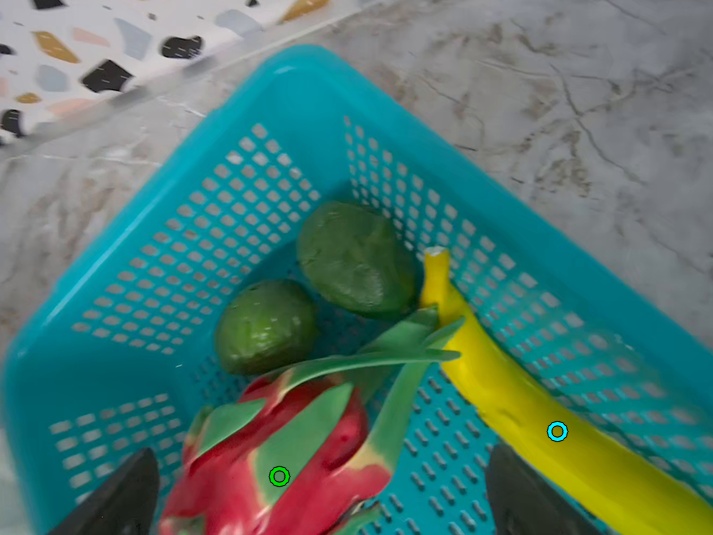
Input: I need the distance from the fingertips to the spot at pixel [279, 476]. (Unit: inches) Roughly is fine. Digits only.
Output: 3
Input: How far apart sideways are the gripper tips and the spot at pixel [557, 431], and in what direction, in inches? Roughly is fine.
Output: 4 right
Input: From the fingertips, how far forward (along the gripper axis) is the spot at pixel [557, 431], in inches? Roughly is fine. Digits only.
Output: 2
